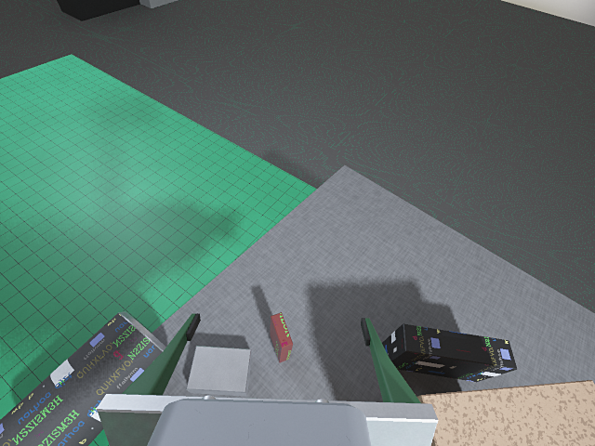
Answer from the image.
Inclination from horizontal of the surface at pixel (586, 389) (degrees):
0°
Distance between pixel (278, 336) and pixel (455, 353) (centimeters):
16 cm
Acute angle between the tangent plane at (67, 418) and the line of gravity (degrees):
57°
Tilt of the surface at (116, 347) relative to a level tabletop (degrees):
11°
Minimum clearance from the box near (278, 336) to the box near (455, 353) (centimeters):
10 cm
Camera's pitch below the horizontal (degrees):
53°
